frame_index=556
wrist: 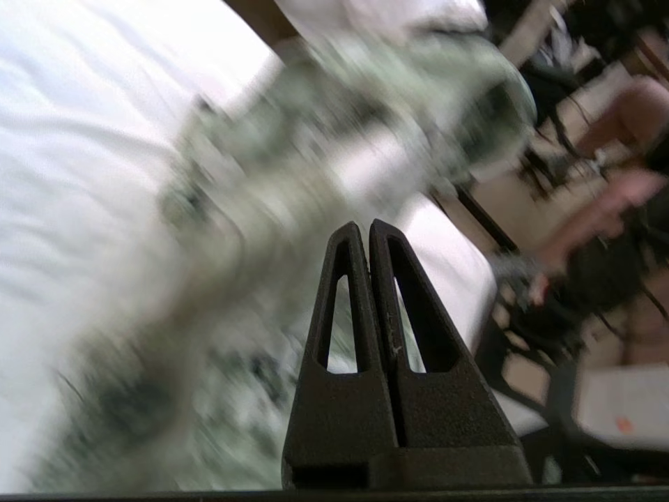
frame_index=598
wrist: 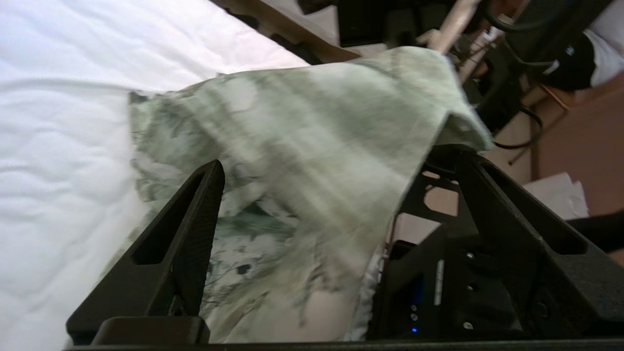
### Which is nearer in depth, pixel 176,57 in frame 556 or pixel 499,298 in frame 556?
Pixel 176,57 in frame 556

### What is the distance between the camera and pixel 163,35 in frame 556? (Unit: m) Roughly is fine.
0.59 m

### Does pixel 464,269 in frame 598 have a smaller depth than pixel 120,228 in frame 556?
Yes

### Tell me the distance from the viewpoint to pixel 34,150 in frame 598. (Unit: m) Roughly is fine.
0.41 m

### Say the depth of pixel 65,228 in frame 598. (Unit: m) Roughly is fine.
0.39 m

